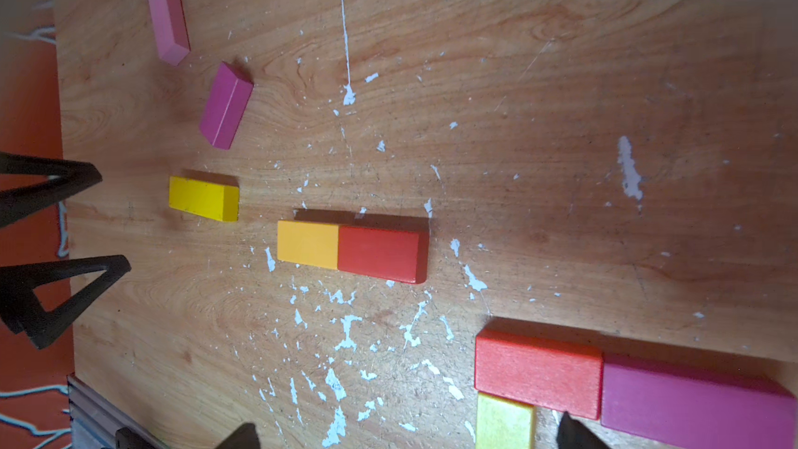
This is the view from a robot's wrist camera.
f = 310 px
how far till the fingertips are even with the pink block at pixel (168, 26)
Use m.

Approx. 0.296 m.

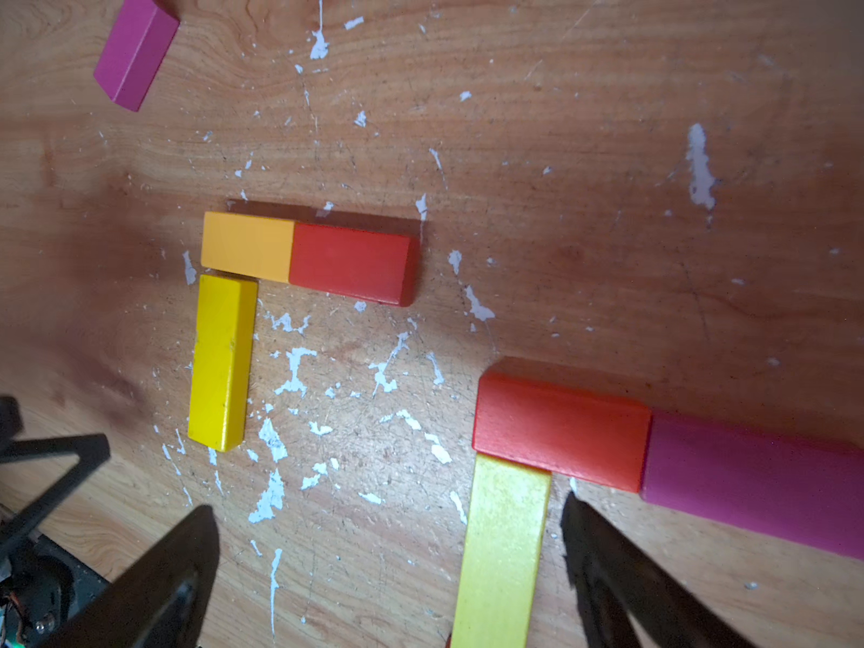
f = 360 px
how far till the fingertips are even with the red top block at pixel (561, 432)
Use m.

Approx. 0.041 m.

